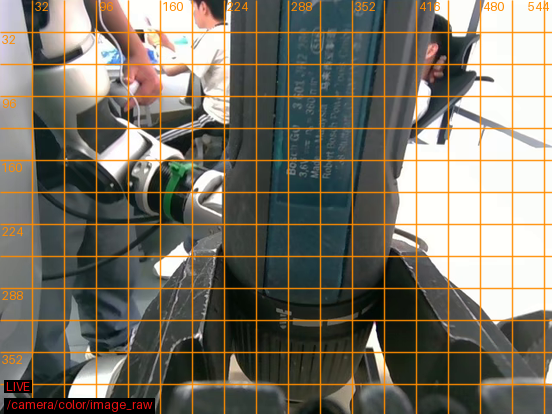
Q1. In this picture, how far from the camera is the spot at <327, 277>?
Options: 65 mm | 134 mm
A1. 65 mm

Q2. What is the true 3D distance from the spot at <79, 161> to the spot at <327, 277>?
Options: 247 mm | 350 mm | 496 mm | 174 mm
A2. 247 mm

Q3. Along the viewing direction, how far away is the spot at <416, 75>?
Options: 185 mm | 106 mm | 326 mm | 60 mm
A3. 60 mm

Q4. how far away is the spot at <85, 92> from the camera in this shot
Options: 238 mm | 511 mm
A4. 238 mm

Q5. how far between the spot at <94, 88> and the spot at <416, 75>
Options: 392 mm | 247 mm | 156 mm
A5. 247 mm

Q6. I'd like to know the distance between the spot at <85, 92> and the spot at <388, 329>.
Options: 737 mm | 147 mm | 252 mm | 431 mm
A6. 252 mm

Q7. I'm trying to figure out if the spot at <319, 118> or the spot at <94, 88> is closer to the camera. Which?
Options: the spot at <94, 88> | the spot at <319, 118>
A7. the spot at <319, 118>

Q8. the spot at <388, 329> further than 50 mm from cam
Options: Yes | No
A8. Yes

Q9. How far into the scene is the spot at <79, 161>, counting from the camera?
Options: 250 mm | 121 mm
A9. 250 mm

